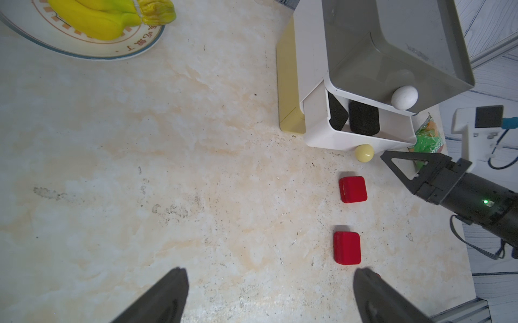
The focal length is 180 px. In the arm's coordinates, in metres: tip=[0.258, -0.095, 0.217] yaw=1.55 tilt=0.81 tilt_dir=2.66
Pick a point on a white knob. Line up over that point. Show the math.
White knob: at (405, 95)
Going straight down, the gripper lands at: (209, 237)
Gap right in the picture ≈ 0.201 m
Gap up in the picture ≈ 0.166 m
Picture right, in the arm's axes = (cos(yaw), sin(yaw)) = (cos(1.55), sin(1.55)) = (0.021, 1.000)
Picture up, in the arm's axes = (-sin(yaw), cos(yaw)) = (-1.000, 0.021)
Move = gap right × picture right + gap up × picture up = 0.201 × (0.021, 1.000) + 0.166 × (-1.000, 0.021) = (-0.162, 0.204) m
Goal = tip + move = (0.258, -0.095) + (-0.162, 0.204) = (0.096, 0.109) m
Distance to move = √((-0.162)² + 0.204²) = 0.260 m
Lined up already (within 0.02 m)? 0.260 ≥ 0.02, so no
